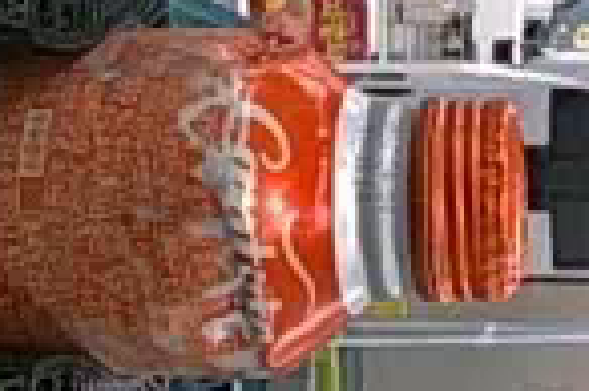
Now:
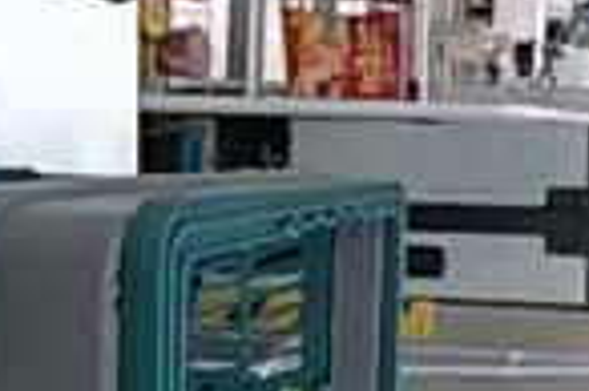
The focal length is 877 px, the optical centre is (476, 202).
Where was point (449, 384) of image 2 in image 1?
[427, 355]
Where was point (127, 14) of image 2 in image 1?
out of view
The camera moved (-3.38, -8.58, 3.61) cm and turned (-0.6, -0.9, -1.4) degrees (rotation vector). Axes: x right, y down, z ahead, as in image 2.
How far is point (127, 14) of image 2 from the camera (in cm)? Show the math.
Same point in image 1: out of view, so can't triangulate
Depth by eye ≈ 67.7 cm
